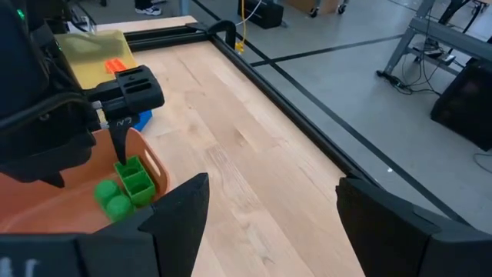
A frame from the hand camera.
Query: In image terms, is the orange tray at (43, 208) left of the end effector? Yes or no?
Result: Yes.
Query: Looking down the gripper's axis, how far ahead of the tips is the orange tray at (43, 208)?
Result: Approx. 16.8 cm.
